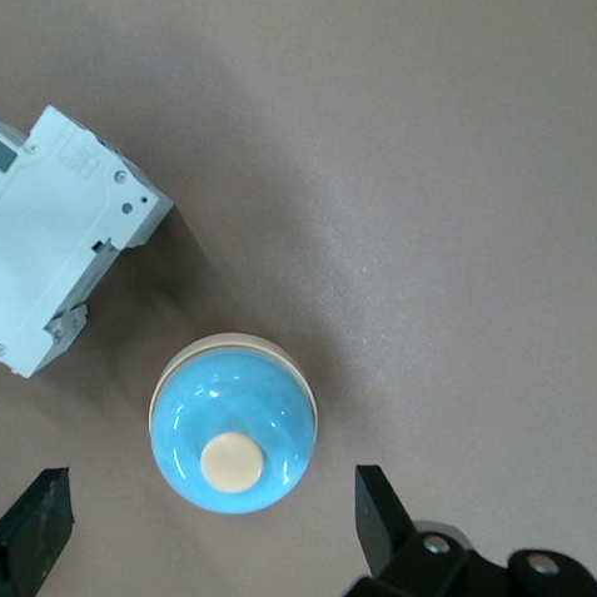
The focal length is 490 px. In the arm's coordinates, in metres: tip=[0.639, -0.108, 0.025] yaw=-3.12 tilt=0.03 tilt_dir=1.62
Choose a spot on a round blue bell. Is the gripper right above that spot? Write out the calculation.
Round blue bell: pixel (233, 426)
Spot straight below the gripper: (212, 474)
Gap right in the image ≈ 0.007 m
Gap up in the image ≈ 0.020 m
Image right, in the arm's axes = (cos(yaw), sin(yaw)) = (cos(-3.12), sin(-3.12)) = (-1.000, -0.022)
Image up, in the arm's axes = (-sin(yaw), cos(yaw)) = (0.022, -1.000)
Move = gap right * image right + gap up * image up = 0.007 * (-1.000, -0.022) + 0.020 * (0.022, -1.000) = (-0.007, -0.020) m
Goal = tip + move = (0.639, -0.108) + (-0.007, -0.020) = (0.632, -0.128) m
Length of the move = sqrt((-0.007)^2 + (-0.020)^2) = 0.021 m
Lined up (within 0.02 m)? 0.021 >= 0.02, so no
